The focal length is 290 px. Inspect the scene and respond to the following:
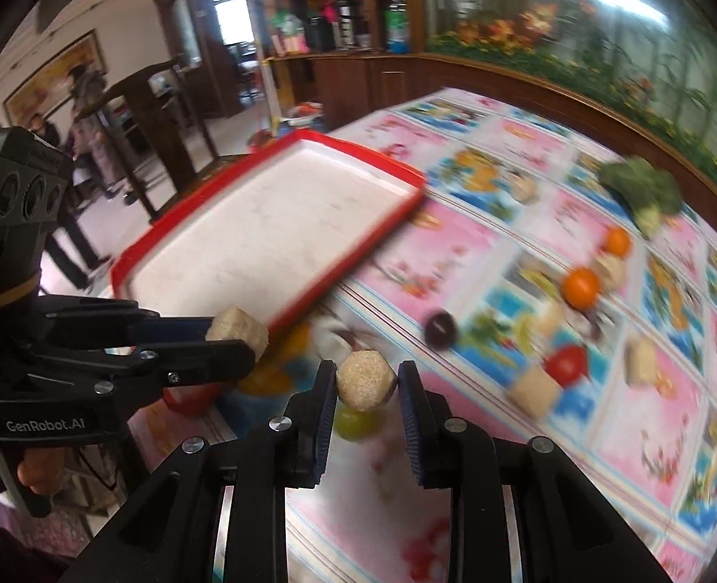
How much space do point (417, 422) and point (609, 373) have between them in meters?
0.191

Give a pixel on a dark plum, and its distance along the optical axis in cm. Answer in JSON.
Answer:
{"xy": [440, 326], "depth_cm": 17.7}

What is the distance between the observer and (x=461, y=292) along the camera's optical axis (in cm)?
21.5

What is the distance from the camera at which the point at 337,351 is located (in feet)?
0.648

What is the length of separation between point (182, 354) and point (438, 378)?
0.149 meters

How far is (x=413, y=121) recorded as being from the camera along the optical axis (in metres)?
0.398

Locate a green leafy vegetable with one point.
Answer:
(645, 190)

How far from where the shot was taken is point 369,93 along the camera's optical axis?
3.958 ft

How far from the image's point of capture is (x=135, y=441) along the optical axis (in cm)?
15.8

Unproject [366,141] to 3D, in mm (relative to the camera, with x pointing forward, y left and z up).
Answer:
(363, -10, 205)

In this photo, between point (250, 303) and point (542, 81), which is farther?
point (542, 81)

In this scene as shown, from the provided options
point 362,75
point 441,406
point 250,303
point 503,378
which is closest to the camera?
point 441,406

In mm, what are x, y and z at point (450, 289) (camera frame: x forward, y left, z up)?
(218, -71, 2)

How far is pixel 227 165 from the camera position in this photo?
0.938 meters

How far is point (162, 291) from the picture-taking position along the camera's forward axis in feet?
0.779

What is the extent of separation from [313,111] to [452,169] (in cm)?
160.3

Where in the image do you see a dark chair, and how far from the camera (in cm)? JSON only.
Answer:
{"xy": [144, 133], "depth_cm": 65.9}

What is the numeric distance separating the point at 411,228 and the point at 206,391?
0.706 ft

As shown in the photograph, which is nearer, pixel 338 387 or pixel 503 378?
pixel 338 387

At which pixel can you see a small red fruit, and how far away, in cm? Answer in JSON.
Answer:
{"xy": [567, 365], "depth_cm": 14.6}

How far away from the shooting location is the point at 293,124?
4.965 ft
